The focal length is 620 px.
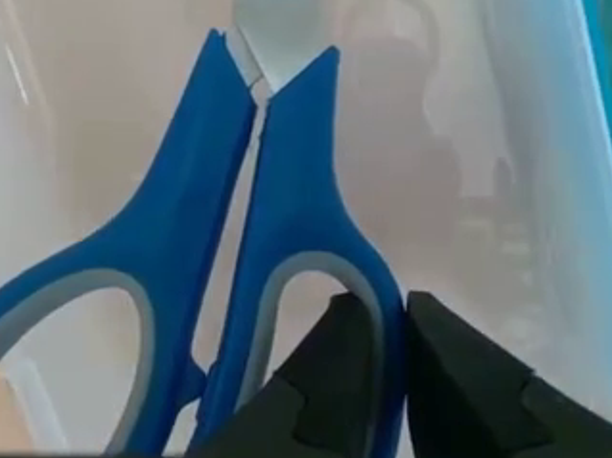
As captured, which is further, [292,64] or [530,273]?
[530,273]

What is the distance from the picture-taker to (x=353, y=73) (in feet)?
0.49

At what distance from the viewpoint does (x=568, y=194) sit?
147 mm

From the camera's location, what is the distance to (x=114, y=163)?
15.8 centimetres

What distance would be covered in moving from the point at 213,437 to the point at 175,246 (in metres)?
0.04

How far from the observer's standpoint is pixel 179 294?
0.308 ft

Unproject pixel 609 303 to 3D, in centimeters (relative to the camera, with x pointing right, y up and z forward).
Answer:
(7.7, -1.9, 15.5)

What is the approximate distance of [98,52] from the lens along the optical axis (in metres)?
0.15

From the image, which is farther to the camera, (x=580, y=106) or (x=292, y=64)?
(x=580, y=106)

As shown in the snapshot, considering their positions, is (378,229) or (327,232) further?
(378,229)

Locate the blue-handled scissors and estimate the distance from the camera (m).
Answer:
(196, 259), 0.095 m

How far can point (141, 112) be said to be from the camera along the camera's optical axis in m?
0.15

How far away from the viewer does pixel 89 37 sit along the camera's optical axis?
15.2cm

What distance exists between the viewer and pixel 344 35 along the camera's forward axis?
148mm

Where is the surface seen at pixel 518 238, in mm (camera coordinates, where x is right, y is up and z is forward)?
(52, -2, 150)

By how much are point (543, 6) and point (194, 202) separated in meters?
0.10

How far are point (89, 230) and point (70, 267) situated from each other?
7.1 centimetres
